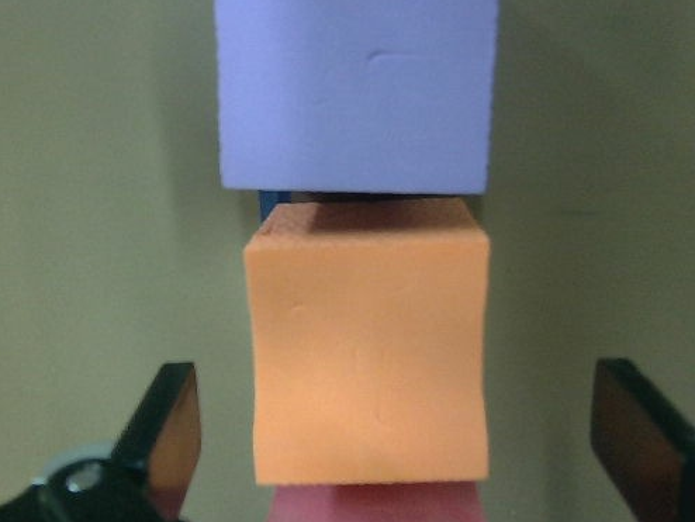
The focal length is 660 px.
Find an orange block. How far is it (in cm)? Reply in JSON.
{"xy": [366, 346], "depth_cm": 15.6}
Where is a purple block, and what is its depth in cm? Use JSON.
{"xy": [359, 51], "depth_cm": 13.9}
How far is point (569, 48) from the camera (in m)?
0.20
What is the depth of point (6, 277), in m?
0.22
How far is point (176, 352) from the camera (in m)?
0.22
